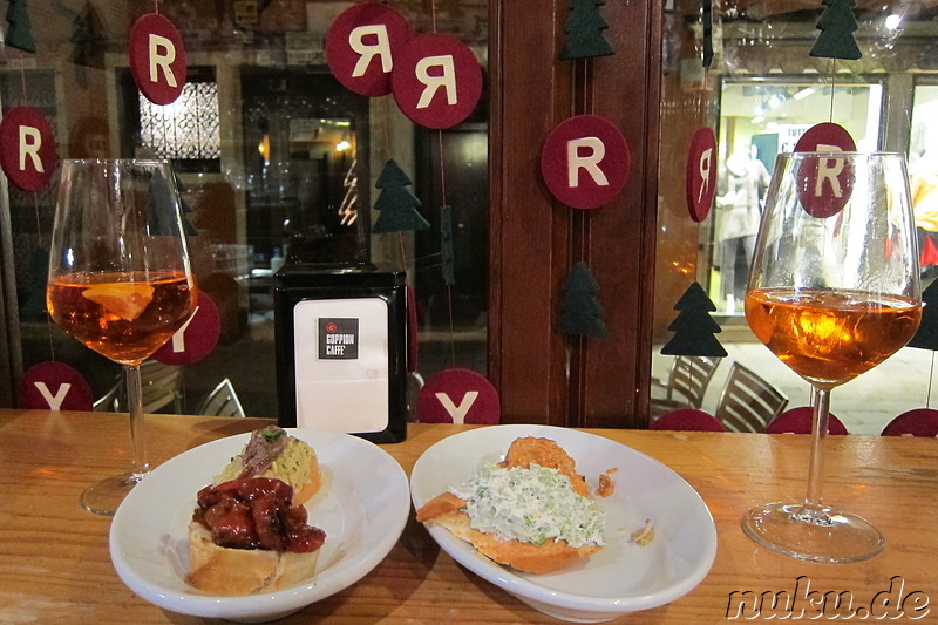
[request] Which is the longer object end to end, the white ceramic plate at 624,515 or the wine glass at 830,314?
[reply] The wine glass
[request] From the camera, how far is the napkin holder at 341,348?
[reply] Roughly 649 millimetres
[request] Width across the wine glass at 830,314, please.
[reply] Roughly 98 millimetres
